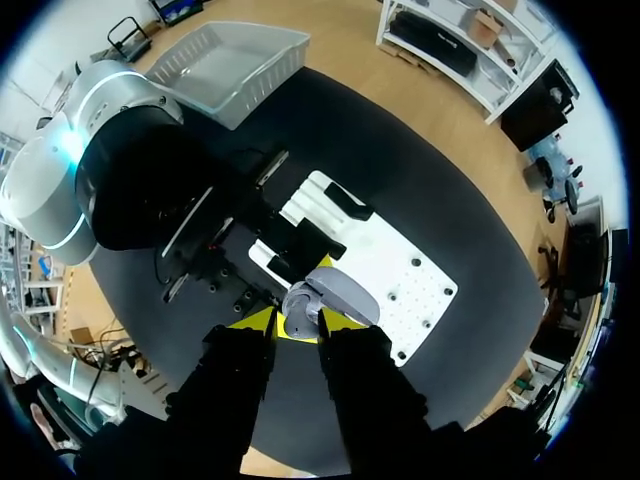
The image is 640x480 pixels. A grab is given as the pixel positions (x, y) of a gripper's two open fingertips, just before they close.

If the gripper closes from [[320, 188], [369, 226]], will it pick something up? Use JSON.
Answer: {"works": true}

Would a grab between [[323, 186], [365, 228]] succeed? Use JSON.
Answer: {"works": true}

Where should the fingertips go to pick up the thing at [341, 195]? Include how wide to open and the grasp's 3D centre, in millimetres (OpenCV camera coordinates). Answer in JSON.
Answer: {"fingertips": [[337, 217], [354, 194]], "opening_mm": 42, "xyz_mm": [54, -39, 285]}

